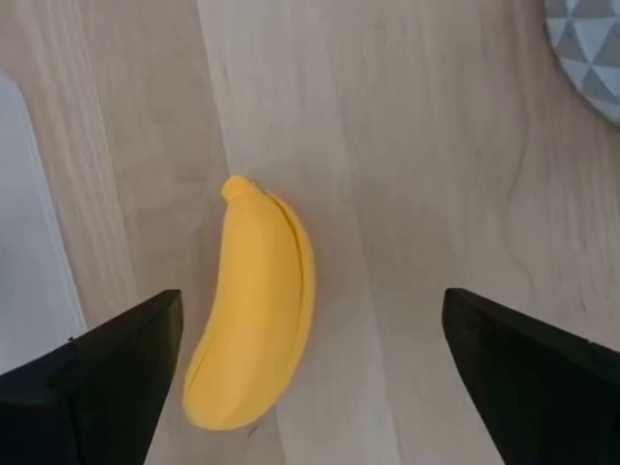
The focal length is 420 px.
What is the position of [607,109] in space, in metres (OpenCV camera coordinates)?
(0.103, -0.043, 0.154)

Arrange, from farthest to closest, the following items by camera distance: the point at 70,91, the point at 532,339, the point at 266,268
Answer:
the point at 70,91 > the point at 266,268 > the point at 532,339

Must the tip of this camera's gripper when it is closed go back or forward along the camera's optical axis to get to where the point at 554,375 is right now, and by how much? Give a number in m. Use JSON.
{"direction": "back", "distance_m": 0.036}

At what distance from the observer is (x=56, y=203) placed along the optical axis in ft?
0.548

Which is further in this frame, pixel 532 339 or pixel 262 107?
pixel 262 107

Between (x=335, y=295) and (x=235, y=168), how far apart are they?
6.4 cm

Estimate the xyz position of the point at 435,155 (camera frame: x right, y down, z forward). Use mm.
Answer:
(48, -29, 165)

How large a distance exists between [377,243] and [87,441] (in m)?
0.126

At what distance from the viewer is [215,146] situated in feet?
0.540

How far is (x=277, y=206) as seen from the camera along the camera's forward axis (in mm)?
148

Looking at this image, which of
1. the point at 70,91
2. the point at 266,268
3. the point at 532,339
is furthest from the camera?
the point at 70,91

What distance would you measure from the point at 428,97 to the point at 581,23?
0.050 m

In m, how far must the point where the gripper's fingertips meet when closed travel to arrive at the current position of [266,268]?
0.034

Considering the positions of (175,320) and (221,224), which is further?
(221,224)

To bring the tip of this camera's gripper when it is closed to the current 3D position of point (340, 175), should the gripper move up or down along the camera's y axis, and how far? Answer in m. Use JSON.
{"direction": "up", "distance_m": 0.041}

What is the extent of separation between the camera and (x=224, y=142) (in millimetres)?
165

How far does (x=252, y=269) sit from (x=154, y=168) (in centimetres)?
6.3

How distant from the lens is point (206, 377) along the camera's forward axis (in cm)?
14.9

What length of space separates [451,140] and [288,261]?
0.079 meters

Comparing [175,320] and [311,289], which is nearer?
[175,320]

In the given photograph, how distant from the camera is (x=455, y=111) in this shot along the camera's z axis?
0.536 feet

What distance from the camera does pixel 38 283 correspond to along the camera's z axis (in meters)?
0.170

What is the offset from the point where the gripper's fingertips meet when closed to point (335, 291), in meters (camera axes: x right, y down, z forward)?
(0.009, 0.004, 0.059)

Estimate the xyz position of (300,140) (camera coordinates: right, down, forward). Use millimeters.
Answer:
(-4, -36, 164)

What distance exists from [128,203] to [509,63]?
157mm

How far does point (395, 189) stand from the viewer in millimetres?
166

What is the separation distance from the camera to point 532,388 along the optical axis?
7.8cm
